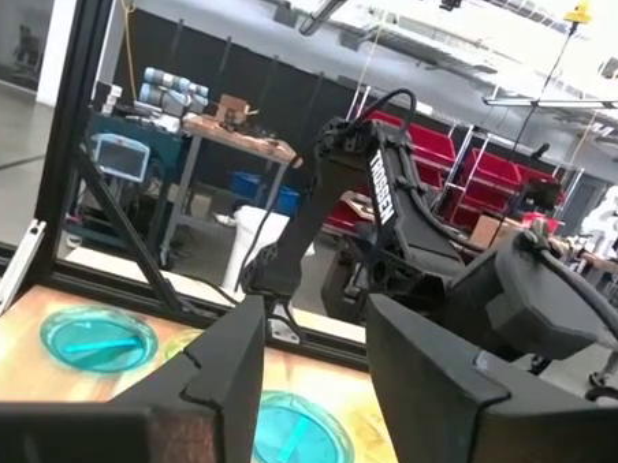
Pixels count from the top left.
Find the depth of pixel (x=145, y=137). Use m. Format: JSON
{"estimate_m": 2.51}

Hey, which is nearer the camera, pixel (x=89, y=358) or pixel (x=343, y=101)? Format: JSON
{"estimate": "pixel (x=89, y=358)"}

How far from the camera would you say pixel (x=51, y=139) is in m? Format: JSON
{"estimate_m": 0.61}

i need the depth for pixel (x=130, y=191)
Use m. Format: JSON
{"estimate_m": 2.76}

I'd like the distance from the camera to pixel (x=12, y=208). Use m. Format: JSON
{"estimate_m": 2.80}

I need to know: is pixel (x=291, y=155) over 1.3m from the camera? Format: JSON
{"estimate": true}

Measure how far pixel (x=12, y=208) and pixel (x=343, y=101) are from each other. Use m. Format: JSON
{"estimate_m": 3.10}

